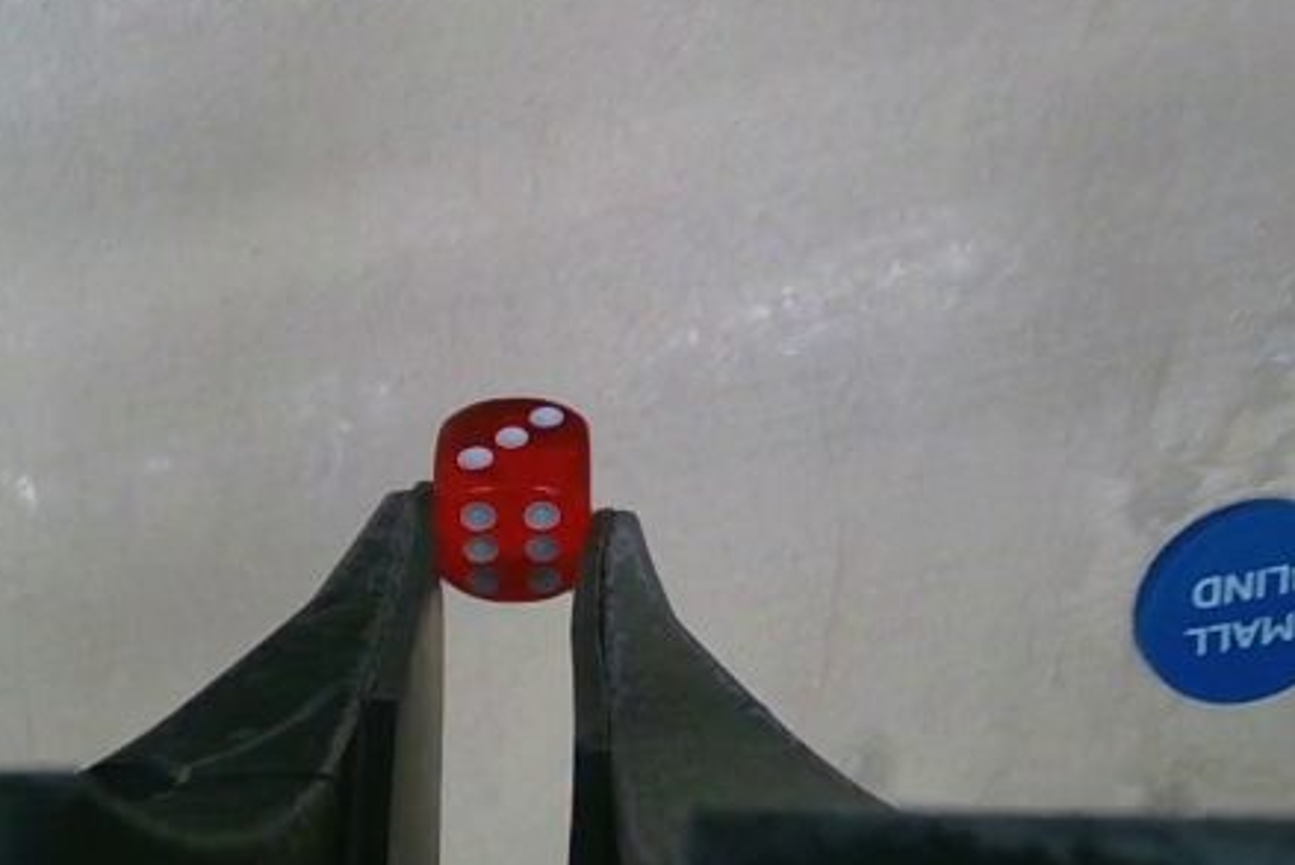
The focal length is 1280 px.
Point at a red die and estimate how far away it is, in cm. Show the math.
Position in the image: (511, 509)
Endpoints: (435, 500), (588, 500)
Span in the image = 588 - 435 = 153 px
Physical span ~ 1.8 cm
Distance = focal length * physical span / span in the image = 1280 * 1.8 / 153 = 15.1 cm
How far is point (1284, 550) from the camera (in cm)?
26.4
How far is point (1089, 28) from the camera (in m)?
0.23
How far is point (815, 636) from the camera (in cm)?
26.6
